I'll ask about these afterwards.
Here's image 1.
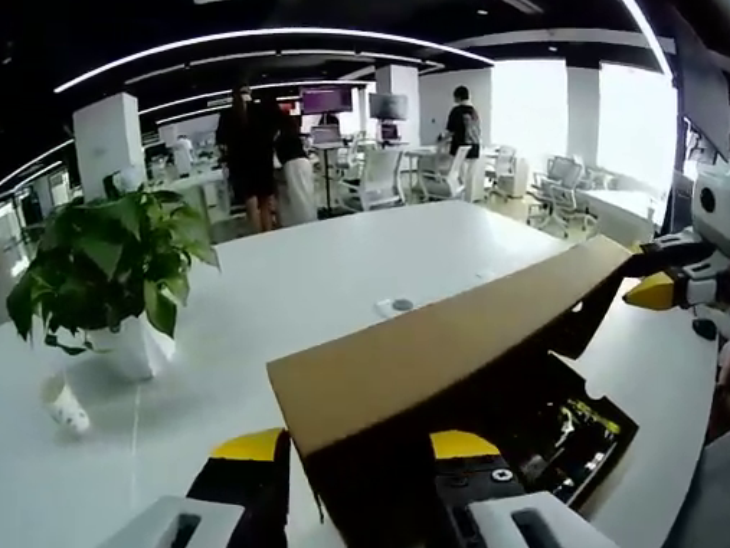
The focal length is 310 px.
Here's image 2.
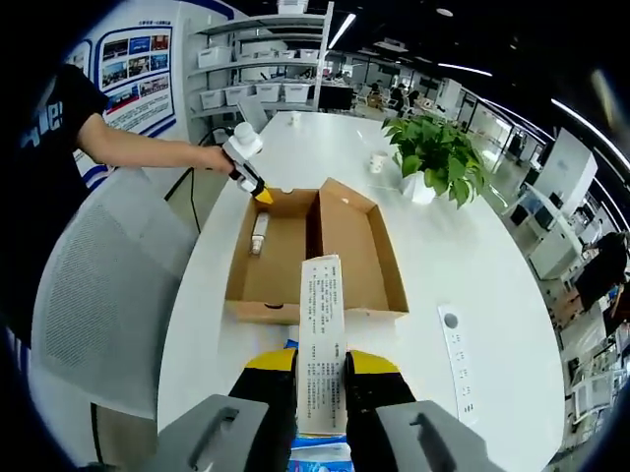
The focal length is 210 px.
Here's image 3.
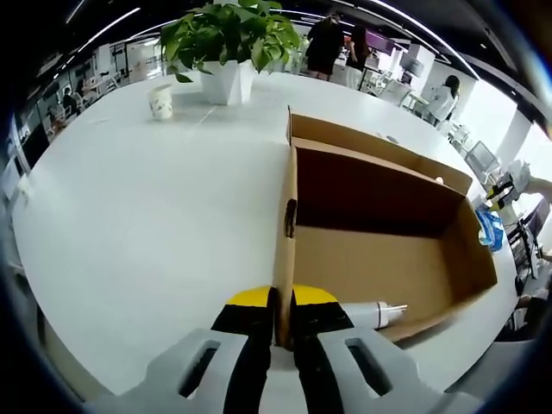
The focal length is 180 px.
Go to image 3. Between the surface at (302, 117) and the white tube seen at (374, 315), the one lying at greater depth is the surface at (302, 117).
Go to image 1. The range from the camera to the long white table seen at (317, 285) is 651mm.
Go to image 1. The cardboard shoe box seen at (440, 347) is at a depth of 114mm.
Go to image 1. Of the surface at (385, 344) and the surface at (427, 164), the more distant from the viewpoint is the surface at (427, 164).
